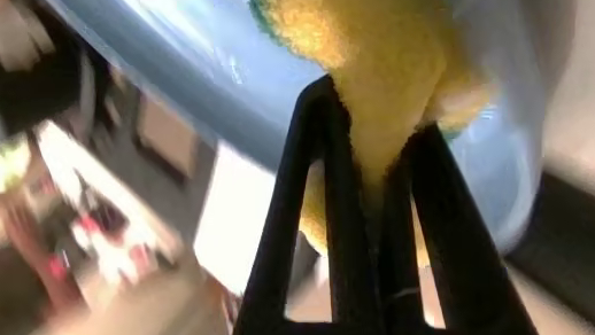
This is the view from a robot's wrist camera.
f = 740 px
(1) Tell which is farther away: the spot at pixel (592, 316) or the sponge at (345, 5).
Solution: Probably the spot at pixel (592, 316).
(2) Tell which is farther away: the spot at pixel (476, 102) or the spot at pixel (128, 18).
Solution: Probably the spot at pixel (128, 18).
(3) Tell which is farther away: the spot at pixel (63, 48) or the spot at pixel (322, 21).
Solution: Probably the spot at pixel (63, 48).
